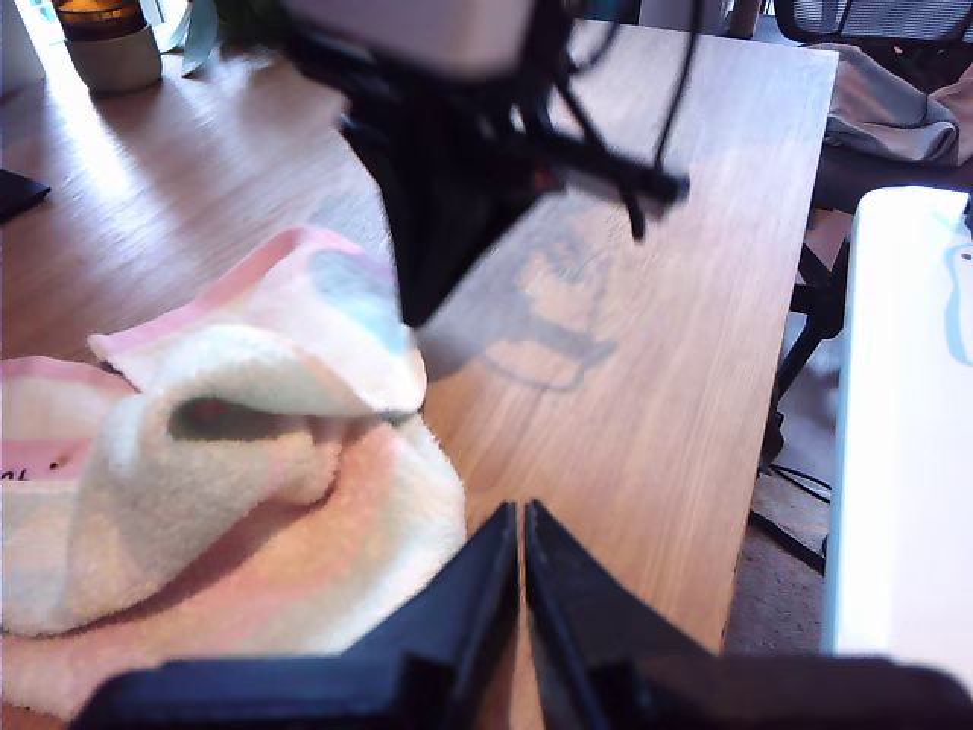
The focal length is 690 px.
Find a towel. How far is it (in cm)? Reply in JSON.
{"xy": [879, 114], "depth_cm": 93.8}
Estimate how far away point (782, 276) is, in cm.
37.0
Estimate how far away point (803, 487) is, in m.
1.232
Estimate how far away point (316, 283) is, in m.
0.330
